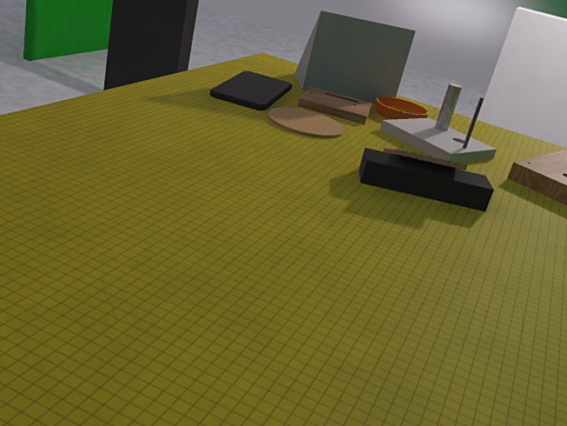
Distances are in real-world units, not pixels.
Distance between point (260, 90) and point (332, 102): 3.9 inches
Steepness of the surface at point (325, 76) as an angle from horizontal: 90°
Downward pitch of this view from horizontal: 24°
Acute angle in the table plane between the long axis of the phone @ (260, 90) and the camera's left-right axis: 76°
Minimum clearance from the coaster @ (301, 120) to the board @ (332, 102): 0.8 inches
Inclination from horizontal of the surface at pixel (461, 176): 0°
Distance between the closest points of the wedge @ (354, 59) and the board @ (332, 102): 0.7 inches
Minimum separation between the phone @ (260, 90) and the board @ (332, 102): 1.0 inches
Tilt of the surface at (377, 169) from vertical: 0°
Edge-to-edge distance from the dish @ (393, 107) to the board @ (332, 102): 0.3 inches
